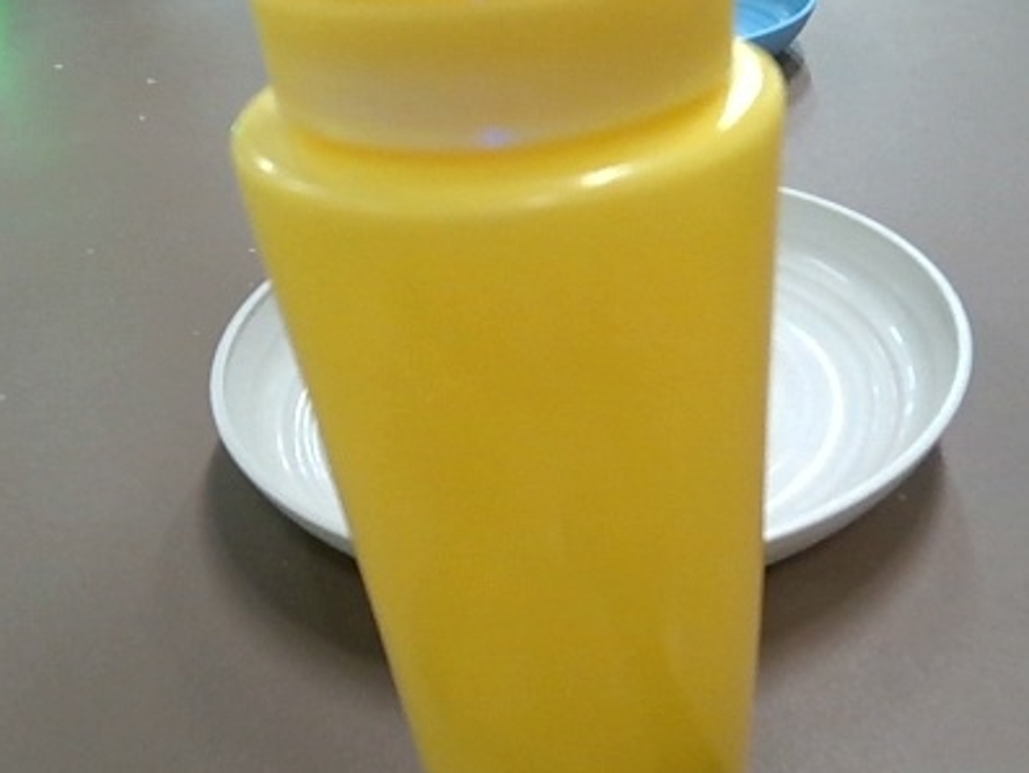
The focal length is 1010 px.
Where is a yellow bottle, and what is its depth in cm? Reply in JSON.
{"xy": [506, 154], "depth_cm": 7.2}
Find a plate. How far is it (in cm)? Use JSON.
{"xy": [869, 380], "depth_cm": 26.7}
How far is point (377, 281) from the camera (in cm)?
7.7
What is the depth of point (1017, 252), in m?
0.343
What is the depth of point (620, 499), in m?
0.091
